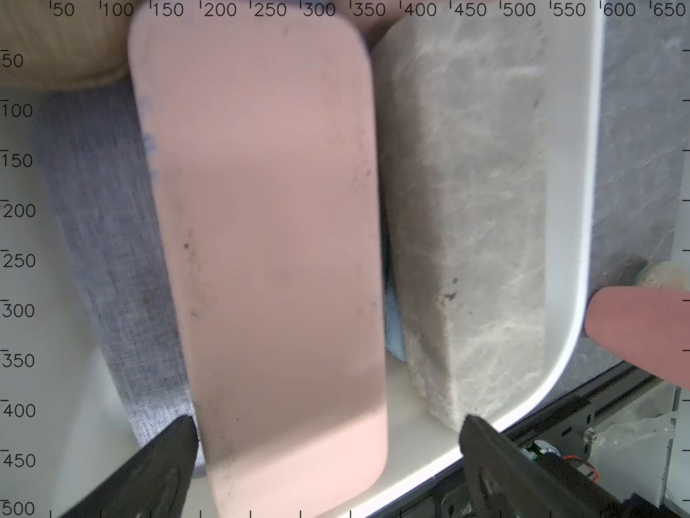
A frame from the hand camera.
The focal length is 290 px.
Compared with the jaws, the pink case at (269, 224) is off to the left.
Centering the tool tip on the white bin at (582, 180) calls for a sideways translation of 11.8 cm right.
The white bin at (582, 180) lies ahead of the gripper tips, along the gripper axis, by 7.5 cm.
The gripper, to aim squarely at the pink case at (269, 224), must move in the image up.
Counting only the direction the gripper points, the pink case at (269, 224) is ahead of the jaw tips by 1.9 cm.
